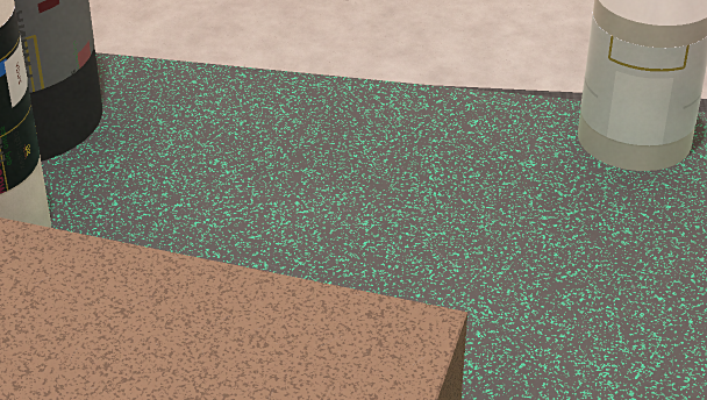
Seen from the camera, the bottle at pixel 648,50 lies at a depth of 24.4in.
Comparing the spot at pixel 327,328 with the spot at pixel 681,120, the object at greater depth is the spot at pixel 681,120.
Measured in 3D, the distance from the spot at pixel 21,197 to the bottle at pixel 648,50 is 11.3in.
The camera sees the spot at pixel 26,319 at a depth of 19.6in.
